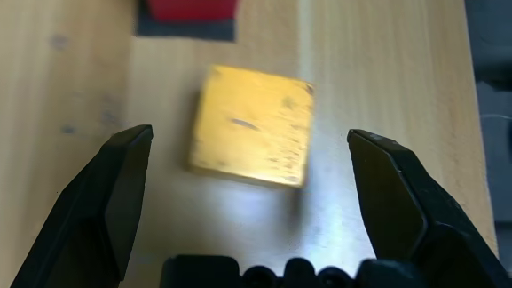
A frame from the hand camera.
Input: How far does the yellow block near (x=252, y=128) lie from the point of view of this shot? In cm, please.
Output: ~11.5 cm
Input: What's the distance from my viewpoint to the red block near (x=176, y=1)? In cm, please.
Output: ~14.9 cm
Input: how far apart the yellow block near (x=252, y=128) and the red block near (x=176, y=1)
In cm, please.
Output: ~7.0 cm
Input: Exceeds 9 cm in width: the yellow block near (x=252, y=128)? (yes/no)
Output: no
